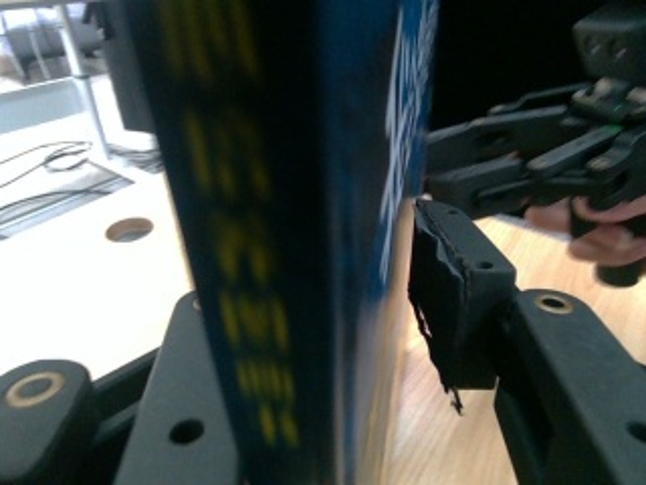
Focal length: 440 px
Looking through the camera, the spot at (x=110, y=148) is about 2080 mm away.
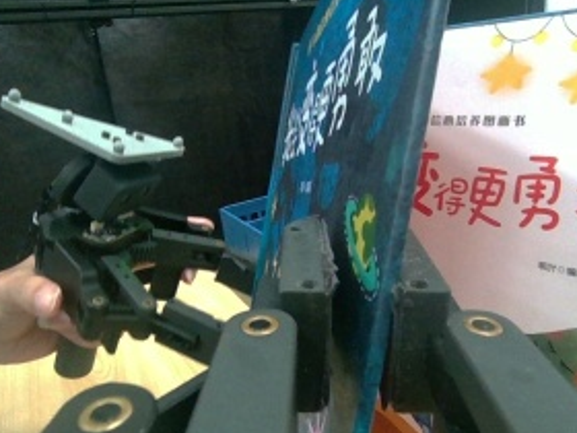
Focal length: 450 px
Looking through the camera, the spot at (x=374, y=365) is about 75 mm away.
